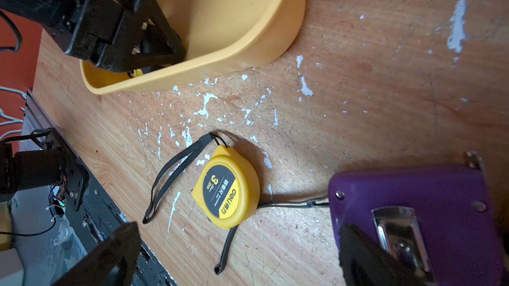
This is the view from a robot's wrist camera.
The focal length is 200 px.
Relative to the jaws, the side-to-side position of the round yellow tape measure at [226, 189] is 13mm to the left.
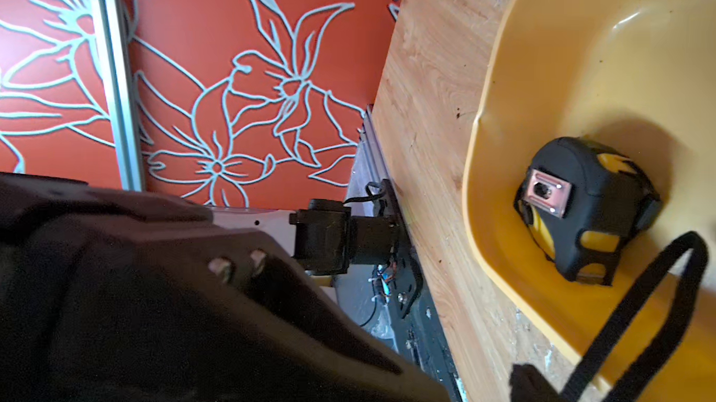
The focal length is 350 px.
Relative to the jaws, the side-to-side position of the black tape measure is 87mm to the right.
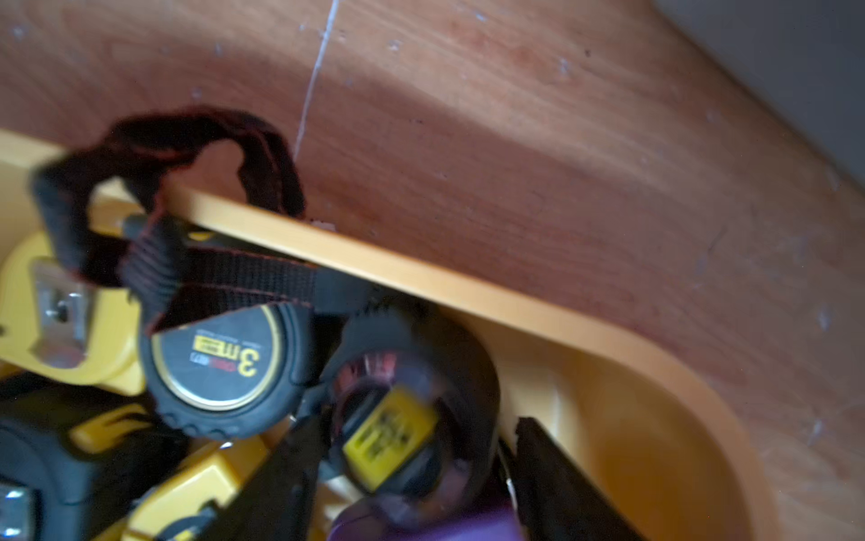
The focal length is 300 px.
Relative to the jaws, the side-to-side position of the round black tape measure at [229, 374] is 66mm to the left.
